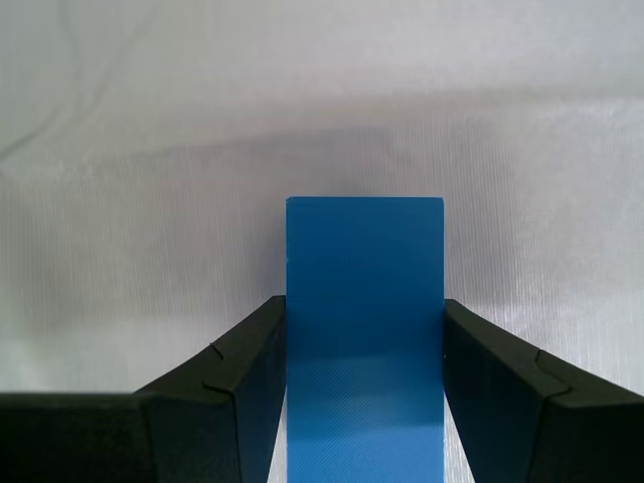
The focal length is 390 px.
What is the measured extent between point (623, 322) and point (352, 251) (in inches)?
4.45

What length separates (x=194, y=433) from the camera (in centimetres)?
4.6

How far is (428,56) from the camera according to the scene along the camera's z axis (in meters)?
0.14

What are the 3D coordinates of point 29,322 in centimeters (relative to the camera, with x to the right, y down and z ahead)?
(-10.1, 2.7, 13.1)

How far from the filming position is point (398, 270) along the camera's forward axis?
0.321ft

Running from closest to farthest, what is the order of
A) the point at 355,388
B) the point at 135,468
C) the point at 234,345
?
the point at 135,468
the point at 234,345
the point at 355,388

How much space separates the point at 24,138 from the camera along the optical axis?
5.19 inches

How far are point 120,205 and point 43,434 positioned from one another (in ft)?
0.37

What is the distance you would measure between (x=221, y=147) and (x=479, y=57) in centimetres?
9.8

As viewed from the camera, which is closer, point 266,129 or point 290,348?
point 290,348

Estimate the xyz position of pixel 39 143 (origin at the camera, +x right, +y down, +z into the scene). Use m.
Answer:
(-0.099, -0.034, 0.132)

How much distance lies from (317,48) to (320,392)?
11.5 centimetres

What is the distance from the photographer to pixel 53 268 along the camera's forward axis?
0.13m

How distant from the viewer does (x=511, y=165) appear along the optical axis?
0.14 m

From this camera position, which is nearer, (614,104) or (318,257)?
(318,257)

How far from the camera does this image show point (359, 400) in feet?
0.32

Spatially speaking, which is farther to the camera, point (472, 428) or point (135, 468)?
point (472, 428)

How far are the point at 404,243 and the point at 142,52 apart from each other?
11.3 cm

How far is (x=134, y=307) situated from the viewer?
0.438ft

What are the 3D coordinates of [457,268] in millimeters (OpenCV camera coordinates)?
(46, 9, 138)

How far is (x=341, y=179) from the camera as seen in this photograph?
136 mm

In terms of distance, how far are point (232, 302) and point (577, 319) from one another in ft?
0.40

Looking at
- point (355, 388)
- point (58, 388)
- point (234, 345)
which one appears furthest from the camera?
point (58, 388)
